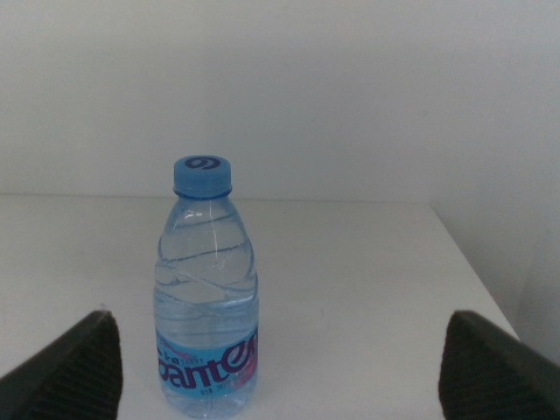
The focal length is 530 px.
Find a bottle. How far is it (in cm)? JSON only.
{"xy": [205, 298], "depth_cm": 31.2}
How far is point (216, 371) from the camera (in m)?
0.333
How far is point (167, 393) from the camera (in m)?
0.353
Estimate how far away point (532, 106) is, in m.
0.608
